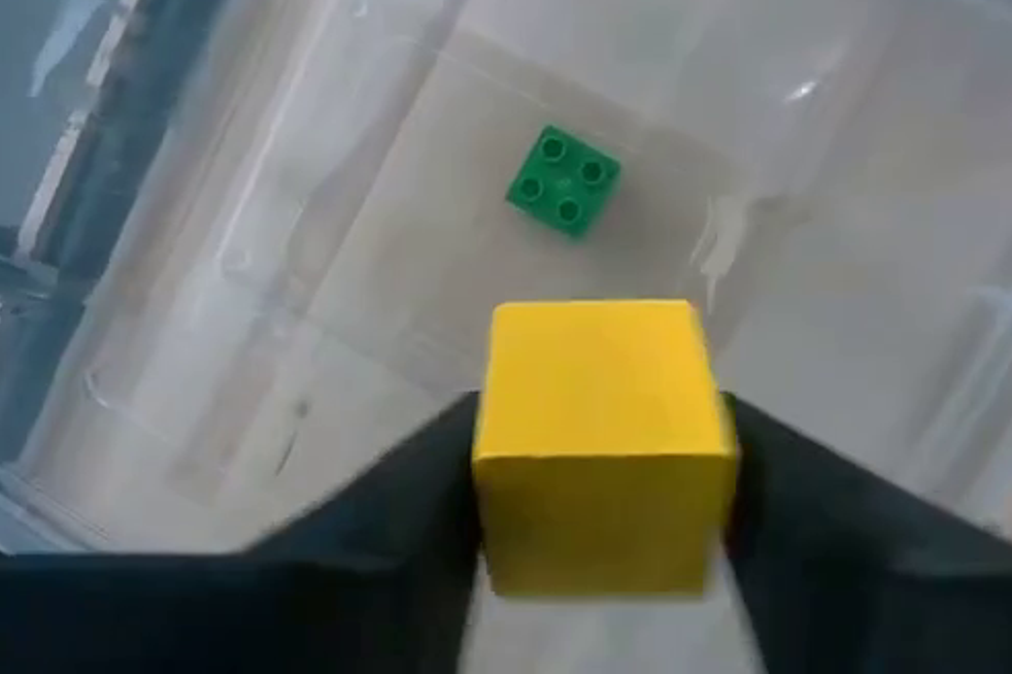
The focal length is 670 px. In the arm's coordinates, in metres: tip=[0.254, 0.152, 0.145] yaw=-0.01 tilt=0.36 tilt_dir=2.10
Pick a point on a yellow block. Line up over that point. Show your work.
Yellow block: pixel (604, 437)
Going straight down, the gripper lands at: (604, 425)
Gap right in the picture ≈ 0.003 m
Gap up in the picture ≈ 0.004 m
Picture right, in the arm's axes = (cos(yaw), sin(yaw)) = (cos(-0.01), sin(-0.01)) = (1.000, -0.010)
Picture up, in the arm's axes = (-sin(yaw), cos(yaw)) = (0.010, 1.000)
Move = gap right × picture right + gap up × picture up = 0.003 × (1.000, -0.010) + 0.004 × (0.010, 1.000) = (0.003, 0.004) m
Target = tip + move = (0.254, 0.152) + (0.003, 0.004) = (0.257, 0.156) m
Length of the move = √(0.003² + 0.004²) = 0.005 m
Lined up already (within 0.02 m)? 0.005 < 0.02, so yes
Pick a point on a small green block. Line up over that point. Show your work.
Small green block: pixel (563, 178)
Going straight down, the gripper lands at: (604, 425)
Gap right in the picture ≈ -0.030 m
Gap up in the picture ≈ 0.062 m
Picture right, in the arm's axes = (cos(yaw), sin(yaw)) = (cos(-0.01), sin(-0.01)) = (1.000, -0.010)
Picture up, in the arm's axes = (-sin(yaw), cos(yaw)) = (0.010, 1.000)
Move = gap right × picture right + gap up × picture up = -0.030 × (1.000, -0.010) + 0.062 × (0.010, 1.000) = (-0.029, 0.062) m
Target = tip + move = (0.254, 0.152) + (-0.029, 0.062) = (0.225, 0.214) m
Length of the move = √((-0.029)² + 0.062²) = 0.068 m
Lined up already (within 0.02 m)? 0.068 ≥ 0.02, so no
